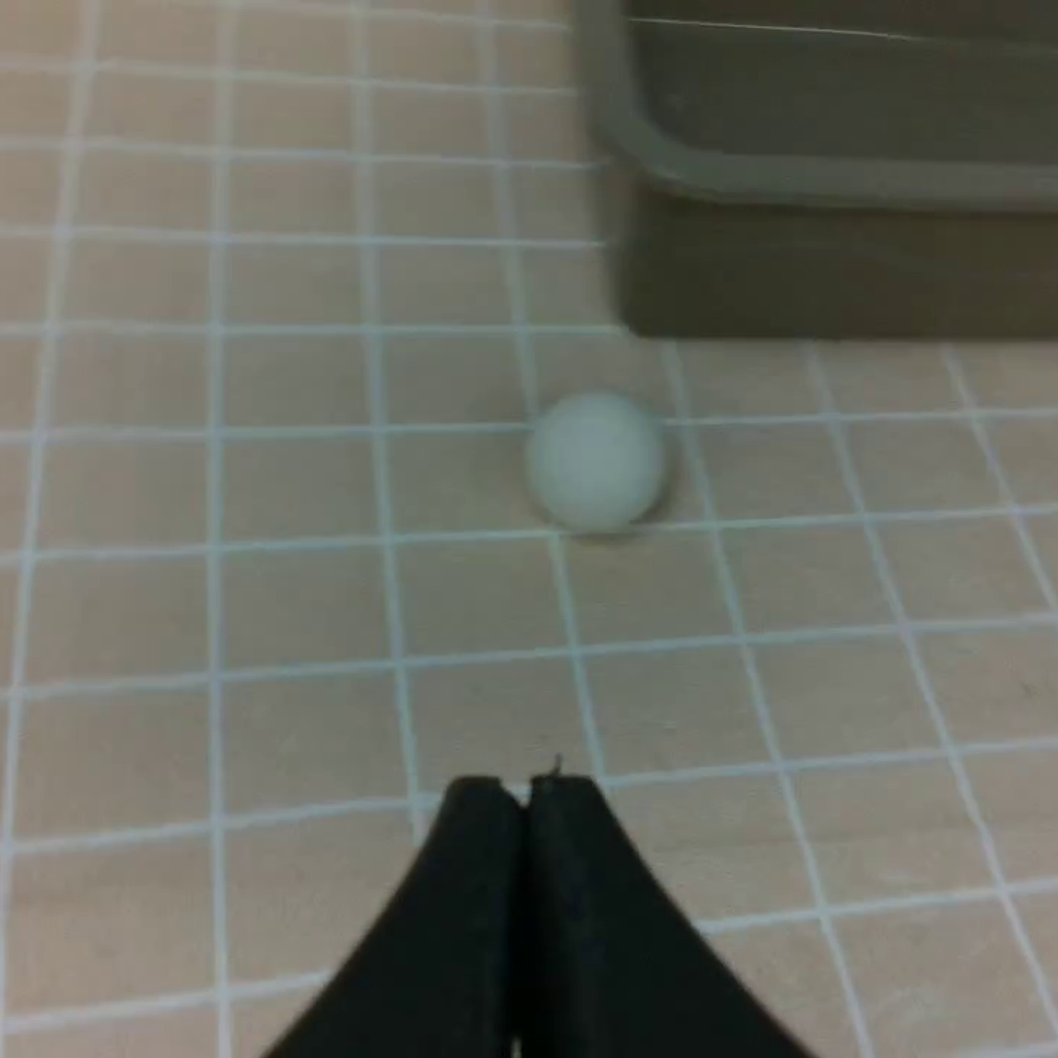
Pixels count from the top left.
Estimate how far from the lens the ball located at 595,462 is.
The camera is 356 mm from the ball located at 595,462.
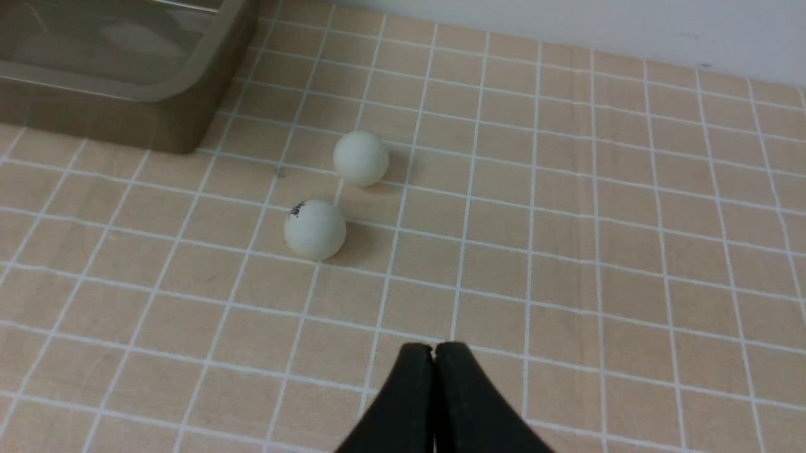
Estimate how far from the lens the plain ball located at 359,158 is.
The camera is 396 mm from the plain ball located at 359,158.
